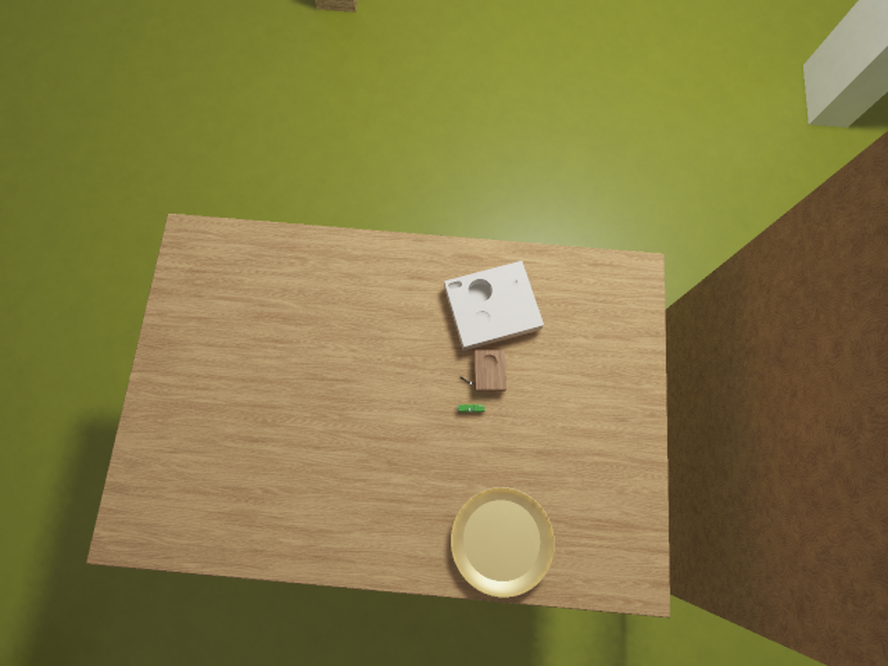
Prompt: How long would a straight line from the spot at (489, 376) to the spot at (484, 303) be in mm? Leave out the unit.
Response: 152

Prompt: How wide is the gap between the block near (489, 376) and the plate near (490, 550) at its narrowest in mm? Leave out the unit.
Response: 187

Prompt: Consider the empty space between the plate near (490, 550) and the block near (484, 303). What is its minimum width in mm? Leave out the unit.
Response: 278

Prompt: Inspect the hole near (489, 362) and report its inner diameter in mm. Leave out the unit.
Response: 31

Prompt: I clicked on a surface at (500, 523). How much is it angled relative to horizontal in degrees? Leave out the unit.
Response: 0

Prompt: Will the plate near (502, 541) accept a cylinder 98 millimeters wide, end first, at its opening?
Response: yes

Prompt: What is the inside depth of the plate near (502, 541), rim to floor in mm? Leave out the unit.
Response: 19

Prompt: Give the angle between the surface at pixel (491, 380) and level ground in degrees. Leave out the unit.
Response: 0

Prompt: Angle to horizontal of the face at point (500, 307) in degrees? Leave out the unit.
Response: 0

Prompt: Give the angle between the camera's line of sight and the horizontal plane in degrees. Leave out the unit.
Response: 75

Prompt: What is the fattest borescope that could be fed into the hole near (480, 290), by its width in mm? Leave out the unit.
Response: 50

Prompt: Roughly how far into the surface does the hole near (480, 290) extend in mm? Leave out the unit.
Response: 30

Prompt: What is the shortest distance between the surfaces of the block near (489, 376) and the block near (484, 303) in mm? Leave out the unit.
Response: 11

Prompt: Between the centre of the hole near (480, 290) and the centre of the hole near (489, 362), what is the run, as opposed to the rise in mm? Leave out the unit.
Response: 151

